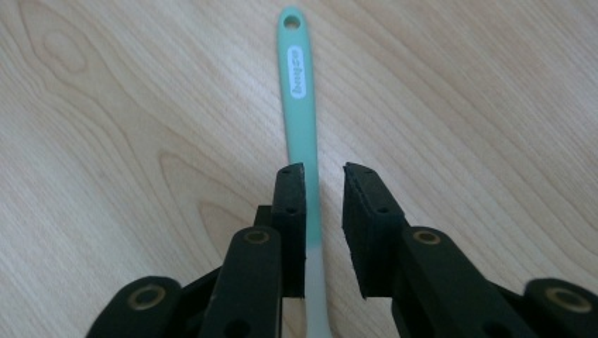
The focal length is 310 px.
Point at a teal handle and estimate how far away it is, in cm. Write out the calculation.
Pixel: (295, 69)
Opposite edges: (285, 127), (314, 125)
Size in pixels = √((314 - 285)² + (127 - 125)²) = 29 px
Physical size ≈ 1.3 cm
Distance from the camera = focal length × physical size / size in pixels = 310 × 1.3 / 29 = 13.9 cm
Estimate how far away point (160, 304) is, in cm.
5.4
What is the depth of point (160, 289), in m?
0.06
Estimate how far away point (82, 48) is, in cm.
13.7
